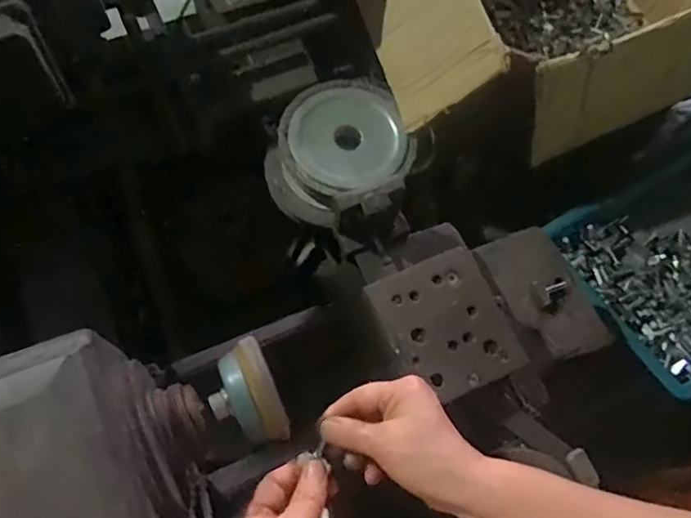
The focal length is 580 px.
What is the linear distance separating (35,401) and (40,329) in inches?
14.80

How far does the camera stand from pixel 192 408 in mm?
400

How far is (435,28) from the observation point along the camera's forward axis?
683mm

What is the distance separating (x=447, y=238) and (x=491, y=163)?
0.693 ft

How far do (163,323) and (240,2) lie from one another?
1.536 feet

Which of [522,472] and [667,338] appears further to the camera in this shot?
[667,338]

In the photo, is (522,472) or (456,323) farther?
(456,323)

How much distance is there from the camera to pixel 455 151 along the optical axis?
2.417 feet

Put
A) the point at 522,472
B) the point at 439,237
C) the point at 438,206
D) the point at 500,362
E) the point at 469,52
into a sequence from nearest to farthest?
the point at 522,472
the point at 500,362
the point at 439,237
the point at 469,52
the point at 438,206

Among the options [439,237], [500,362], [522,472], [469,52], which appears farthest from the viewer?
[469,52]

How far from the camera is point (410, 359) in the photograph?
0.461 metres

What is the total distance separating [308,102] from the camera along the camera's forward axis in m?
0.709

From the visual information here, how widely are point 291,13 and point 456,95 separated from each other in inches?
11.44

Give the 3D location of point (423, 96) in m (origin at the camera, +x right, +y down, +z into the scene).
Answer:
(0.091, -0.190, 0.686)

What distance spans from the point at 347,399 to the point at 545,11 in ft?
2.091

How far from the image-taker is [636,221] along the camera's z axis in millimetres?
860

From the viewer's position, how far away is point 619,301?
0.721 metres

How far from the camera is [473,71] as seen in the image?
64.5 cm

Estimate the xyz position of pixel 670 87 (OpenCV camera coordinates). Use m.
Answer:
(0.427, -0.225, 0.779)

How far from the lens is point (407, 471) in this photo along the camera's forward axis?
0.379 meters

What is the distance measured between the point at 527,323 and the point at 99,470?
405mm

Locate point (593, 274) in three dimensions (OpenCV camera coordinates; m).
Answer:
(0.312, 0.019, 0.745)

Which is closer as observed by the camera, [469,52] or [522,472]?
[522,472]
